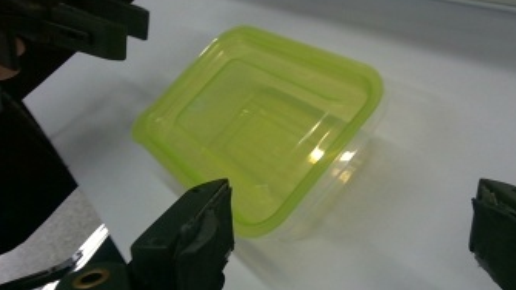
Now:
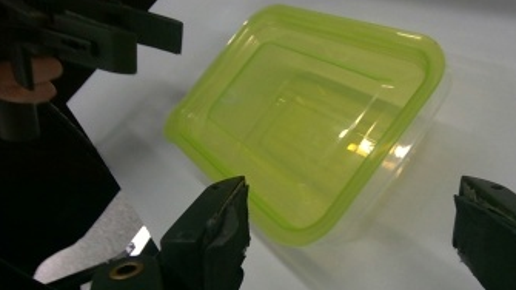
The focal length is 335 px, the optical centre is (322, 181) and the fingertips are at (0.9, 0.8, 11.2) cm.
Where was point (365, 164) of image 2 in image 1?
[313, 169]
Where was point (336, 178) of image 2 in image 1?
[289, 181]
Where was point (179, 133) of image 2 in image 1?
[147, 135]
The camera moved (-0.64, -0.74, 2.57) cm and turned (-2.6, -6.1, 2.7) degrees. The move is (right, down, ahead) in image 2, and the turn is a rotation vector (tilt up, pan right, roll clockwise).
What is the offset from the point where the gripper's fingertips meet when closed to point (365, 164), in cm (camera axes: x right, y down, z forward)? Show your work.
Match in image 1: (313, 169)
Lens distortion: small
Without the rotation = (313, 169) rotated by (2.6, 6.1, -2.7) degrees = (348, 153)
Shift in x = 348 - 365 = -17 px
Pixels from centre = 348 - 322 = 26 px
Depth = (focal length * move right - pixels from centre * move ahead) / shift = (335 * (-0.64) - 26 * 2.57) / (-17) = (-214.4 - 66.82) / (-17) = -281.22 / (-17) = 16.5 cm
Right of the camera = (x - centre x) * depth / focal length = (365 - 322) * 16.5 / 335 = 2.1 cm
Down from the camera = (y - centre y) * depth / focal length = (164 - 181) * 16.5 / 335 = -0.8 cm
From the fingertips = (right, down, depth) - fingertips = (2.1, -0.8, 16.5) - (0.9, 0.8, 11.2) = (1.2, -1.6, 5.3) cm
Between the fingers? no
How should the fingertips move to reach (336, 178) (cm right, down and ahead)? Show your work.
Match in image 1: (289, 181)
Lens distortion: small, but the parallax is too slight for a reliable depth
Estimated depth ~ 19.9 cm
Right of the camera = (x - centre x) * depth / focal length = (336 - 322) * 19.9 / 335 = 0.8 cm
Down from the camera = (y - centre y) * depth / focal length = (178 - 181) * 19.9 / 335 = -0.2 cm
From the fingertips = (right, down, depth) - fingertips = (0.8, -0.2, 19.9) - (0.9, 0.8, 11.2) = (-0.1, -1.0, 8.7) cm
Between the fingers? no
